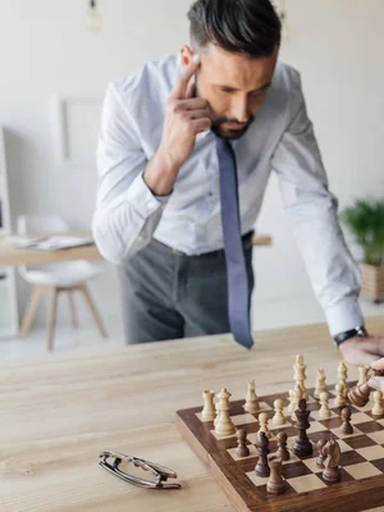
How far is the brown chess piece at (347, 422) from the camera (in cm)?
97.0
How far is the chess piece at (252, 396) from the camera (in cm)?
106.6
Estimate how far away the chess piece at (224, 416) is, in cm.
97.8
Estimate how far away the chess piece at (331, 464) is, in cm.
81.9
